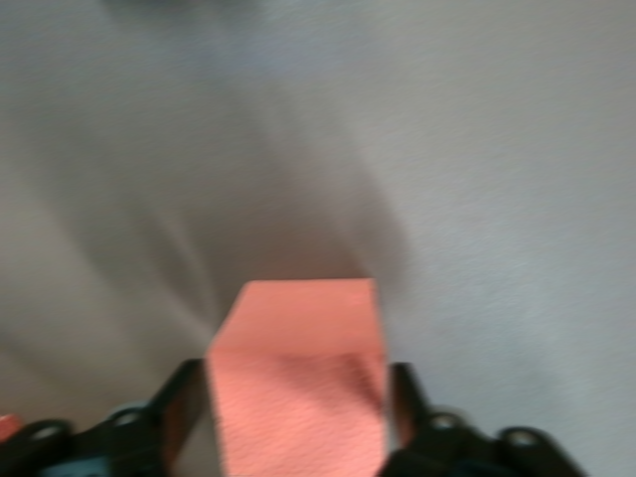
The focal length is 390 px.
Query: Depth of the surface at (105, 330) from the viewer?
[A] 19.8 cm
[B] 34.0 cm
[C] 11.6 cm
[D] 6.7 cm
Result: [A] 19.8 cm
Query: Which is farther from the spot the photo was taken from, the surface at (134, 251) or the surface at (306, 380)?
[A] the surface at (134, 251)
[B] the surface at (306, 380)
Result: [A] the surface at (134, 251)
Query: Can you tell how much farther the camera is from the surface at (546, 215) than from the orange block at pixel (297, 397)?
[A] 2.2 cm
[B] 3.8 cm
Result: [B] 3.8 cm
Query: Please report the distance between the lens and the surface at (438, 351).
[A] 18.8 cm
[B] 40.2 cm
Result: [A] 18.8 cm
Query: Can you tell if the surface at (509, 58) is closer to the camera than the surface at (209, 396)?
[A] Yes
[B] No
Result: [A] Yes
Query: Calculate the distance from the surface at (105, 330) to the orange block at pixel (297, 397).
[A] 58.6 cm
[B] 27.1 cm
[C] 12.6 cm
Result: [C] 12.6 cm
